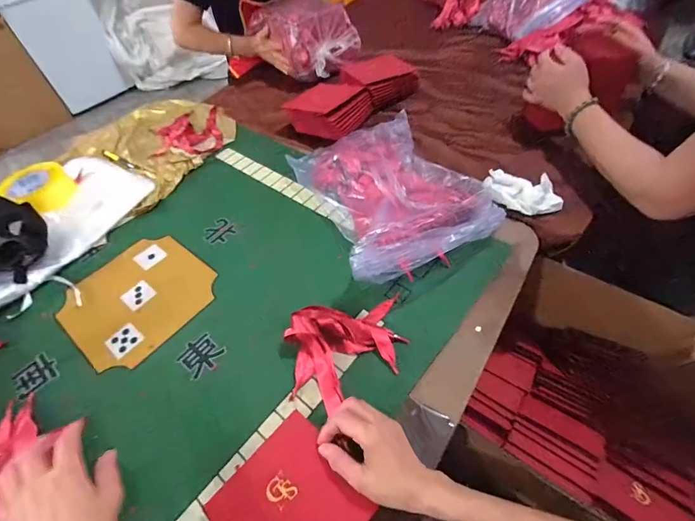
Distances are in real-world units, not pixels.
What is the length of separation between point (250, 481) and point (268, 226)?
40.9cm

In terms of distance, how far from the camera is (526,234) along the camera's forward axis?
23.59 inches

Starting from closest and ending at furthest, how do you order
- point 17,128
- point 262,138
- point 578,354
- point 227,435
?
point 227,435 < point 578,354 < point 262,138 < point 17,128

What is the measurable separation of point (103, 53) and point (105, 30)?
10.8cm

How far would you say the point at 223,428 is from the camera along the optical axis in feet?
1.716

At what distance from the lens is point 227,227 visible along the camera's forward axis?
68.2 centimetres

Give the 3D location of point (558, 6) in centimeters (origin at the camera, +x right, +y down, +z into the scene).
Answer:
(55.8, -67.2, 97.2)

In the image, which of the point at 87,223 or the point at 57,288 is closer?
the point at 57,288

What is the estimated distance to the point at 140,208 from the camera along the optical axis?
0.713m

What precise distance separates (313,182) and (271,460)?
0.490m

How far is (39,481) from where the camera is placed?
342 millimetres

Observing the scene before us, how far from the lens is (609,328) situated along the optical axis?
67.1cm

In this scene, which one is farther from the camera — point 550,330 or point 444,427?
point 550,330

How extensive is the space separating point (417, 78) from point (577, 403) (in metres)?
0.768

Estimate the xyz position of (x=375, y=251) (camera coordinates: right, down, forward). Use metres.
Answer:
(0.037, -0.012, 0.492)

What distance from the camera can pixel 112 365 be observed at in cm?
52.9

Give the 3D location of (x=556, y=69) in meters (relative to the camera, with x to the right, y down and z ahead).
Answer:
(0.387, -0.353, 0.680)

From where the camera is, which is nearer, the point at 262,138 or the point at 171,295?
the point at 171,295

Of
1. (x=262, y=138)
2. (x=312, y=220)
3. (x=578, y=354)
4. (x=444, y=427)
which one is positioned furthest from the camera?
(x=262, y=138)

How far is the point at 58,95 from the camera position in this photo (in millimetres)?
1792

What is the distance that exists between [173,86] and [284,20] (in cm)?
143.8

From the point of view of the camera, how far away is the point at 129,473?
1.485 feet

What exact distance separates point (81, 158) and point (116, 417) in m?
0.600
